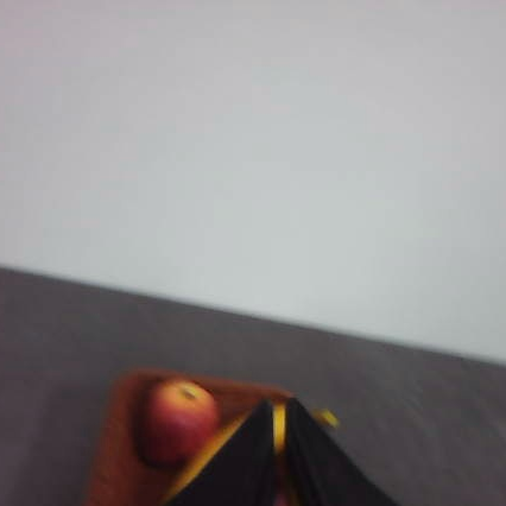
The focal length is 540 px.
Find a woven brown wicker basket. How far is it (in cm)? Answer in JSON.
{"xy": [109, 474], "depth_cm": 42.2}
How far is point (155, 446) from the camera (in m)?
0.479
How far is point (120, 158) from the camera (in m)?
0.699
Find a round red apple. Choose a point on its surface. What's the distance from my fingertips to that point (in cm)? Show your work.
Where the fingertips would meet: at (284, 415), depth ~ 12.3 cm
Round red apple: at (176, 419), depth ~ 47.5 cm
Ahead = object depth - fingertip depth = 47.5 - 12.3 = 35.2 cm
Right of the fingertips ~ -9.2 cm
Down from the fingertips ~ 8.8 cm
Total distance = sqrt(ahead**2 + right**2 + down**2) = sqrt(35.2**2 + (-9.2)**2 + 8.8**2) = 37.4 cm
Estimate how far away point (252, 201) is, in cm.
74.9
